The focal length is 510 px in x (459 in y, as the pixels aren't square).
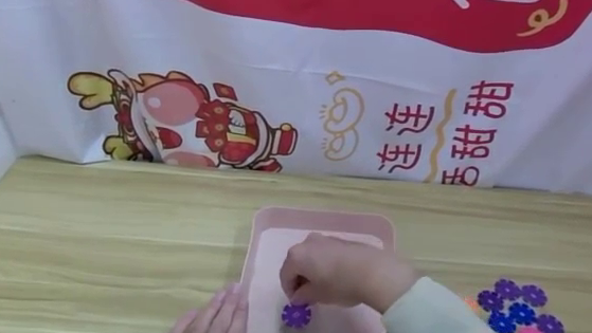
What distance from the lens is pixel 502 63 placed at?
2.130 feet

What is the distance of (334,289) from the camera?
1.606 ft

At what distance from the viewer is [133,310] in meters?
0.638

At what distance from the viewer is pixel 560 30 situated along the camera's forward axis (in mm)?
605

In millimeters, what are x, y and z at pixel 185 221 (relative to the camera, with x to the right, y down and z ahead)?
(-153, 84, 733)

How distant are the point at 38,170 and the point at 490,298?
0.678 meters

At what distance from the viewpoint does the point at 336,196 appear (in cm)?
77.6

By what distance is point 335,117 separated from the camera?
726 mm

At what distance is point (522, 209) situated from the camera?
77.1cm

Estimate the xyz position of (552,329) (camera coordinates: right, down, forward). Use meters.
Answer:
(0.313, 0.220, 0.627)

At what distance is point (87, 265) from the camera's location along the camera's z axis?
0.677 m

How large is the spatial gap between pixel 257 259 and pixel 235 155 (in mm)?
203

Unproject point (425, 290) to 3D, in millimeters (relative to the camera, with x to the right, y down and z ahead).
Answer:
(109, 115, 436)

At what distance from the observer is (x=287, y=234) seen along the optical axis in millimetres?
706

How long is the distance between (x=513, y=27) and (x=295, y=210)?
15.75 inches

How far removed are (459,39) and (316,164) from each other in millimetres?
302
